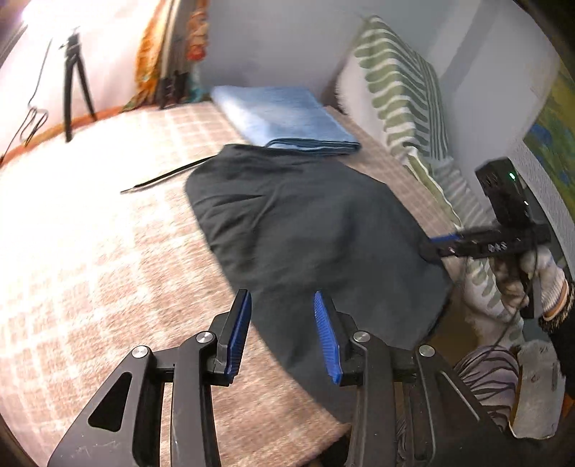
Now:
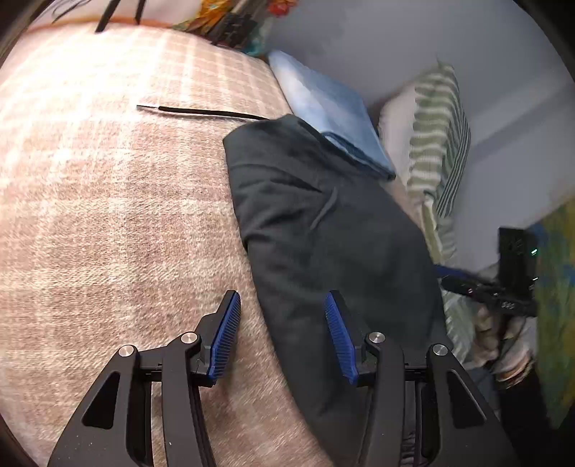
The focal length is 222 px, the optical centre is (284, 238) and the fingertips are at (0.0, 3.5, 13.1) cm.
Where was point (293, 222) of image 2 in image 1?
[235, 228]
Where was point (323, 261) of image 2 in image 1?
[268, 247]
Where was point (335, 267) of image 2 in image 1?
[282, 248]
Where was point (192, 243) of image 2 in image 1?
[184, 263]
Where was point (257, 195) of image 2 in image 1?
[206, 221]
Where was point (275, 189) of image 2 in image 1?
[218, 210]
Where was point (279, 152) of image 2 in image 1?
[219, 181]
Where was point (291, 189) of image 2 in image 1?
[232, 205]
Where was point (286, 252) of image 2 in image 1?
[230, 251]
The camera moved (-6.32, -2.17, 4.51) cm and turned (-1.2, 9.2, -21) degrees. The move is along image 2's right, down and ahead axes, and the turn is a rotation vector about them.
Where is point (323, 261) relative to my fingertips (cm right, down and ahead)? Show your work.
Match in image 1: (268, 247)
Lens distortion: small
Corrected for the turn = (268, 247) rotated by (1.2, -9.2, 21) degrees = (231, 230)
Shift in x = 231 - 323 = -92 px
Pixels from centre = 231 - 284 = -53 px
Depth = (focal length * move right - pixels from centre * move ahead) / shift = (222 * (-6.32) - (-53) * 4.51) / (-92) = (-1403.04 - (-239.03)) / (-92) = -1164.01 / (-92) = 12.7 cm
Right of the camera = (x - centre x) * depth / focal length = (323 - 284) * 12.7 / 222 = 2.2 cm
Down from the camera = (y - centre y) * depth / focal length = (261 - 238) * 12.7 / 222 = 1.3 cm
Offset = (right, down, depth) - fingertips = (2.2, 1.3, 12.7) - (0.0, 3.5, 13.1) = (2.2, -2.2, -0.4) cm
If I closed now, would that point be between the fingertips? no
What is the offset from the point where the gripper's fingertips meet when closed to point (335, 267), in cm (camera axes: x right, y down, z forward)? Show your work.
Match in image 1: (282, 248)
Lens distortion: small
Corrected for the turn = (282, 248) rotated by (1.2, -9.2, 21) degrees = (244, 236)
Shift in x = 244 - 335 = -91 px
Pixels from centre = 244 - 284 = -40 px
Depth = (focal length * move right - pixels from centre * move ahead) / shift = (222 * (-6.32) - (-40) * 4.51) / (-91) = (-1403.04 - (-180.4)) / (-91) = -1222.64 / (-91) = 13.4 cm
Right of the camera = (x - centre x) * depth / focal length = (335 - 284) * 13.4 / 222 = 3.1 cm
Down from the camera = (y - centre y) * depth / focal length = (267 - 238) * 13.4 / 222 = 1.8 cm
Offset = (right, down, depth) - fingertips = (3.1, 1.8, 13.4) - (0.0, 3.5, 13.1) = (3.1, -1.7, 0.3) cm
If I closed now, would that point be between the fingertips? maybe
